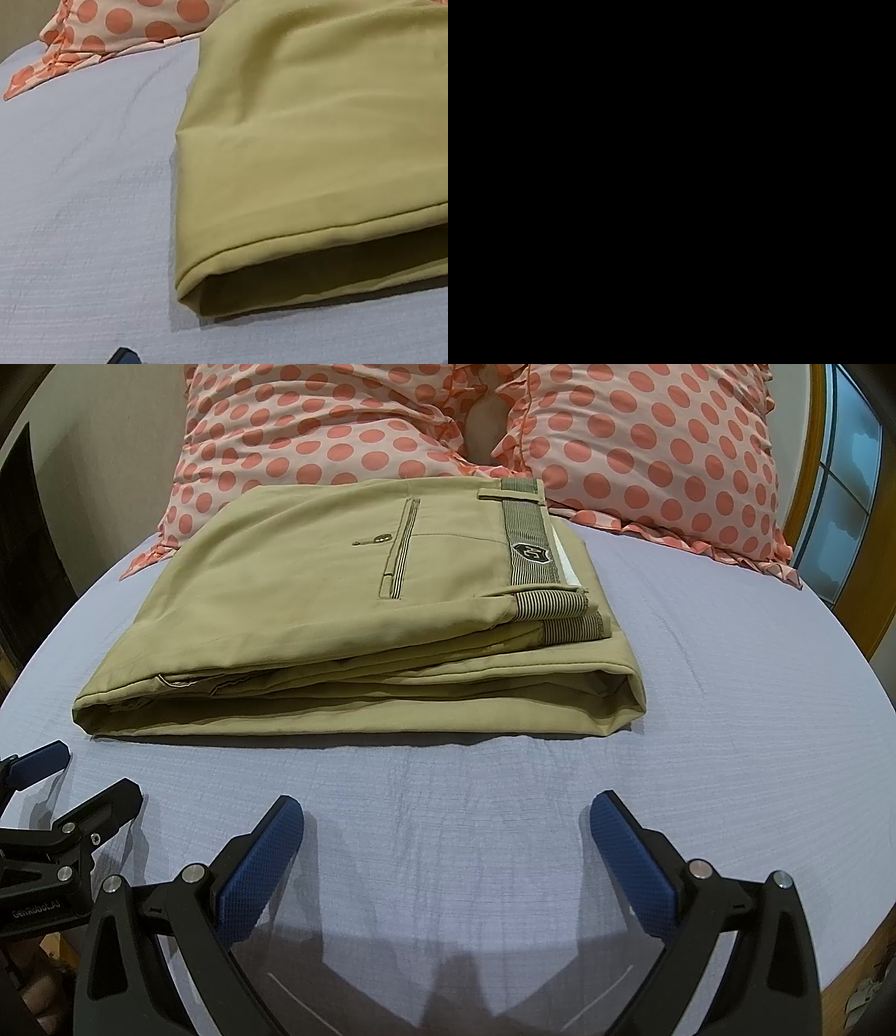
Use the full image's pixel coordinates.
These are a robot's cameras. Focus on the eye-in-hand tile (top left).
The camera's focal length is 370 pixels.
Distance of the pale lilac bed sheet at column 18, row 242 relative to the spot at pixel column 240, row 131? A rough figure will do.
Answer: 13 cm.
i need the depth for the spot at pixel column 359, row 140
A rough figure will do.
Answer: 15 cm.
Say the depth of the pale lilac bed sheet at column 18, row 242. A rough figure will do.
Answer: 17 cm.
